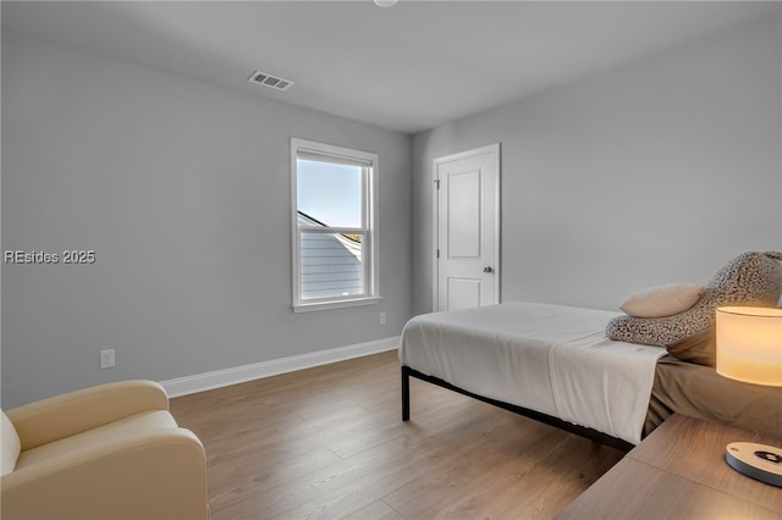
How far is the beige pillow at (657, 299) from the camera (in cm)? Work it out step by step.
Opposite edges: (620, 308), (704, 291)
Real size ≈ 40.3 cm
Size in pixels = √((704 - 620)² + (308 - 291)²) = 86 px
Focal length ≈ 390 px
Distance from the camera = focal length · real size / size in pixels = 390 · 40.3 / 86 = 182.8 cm
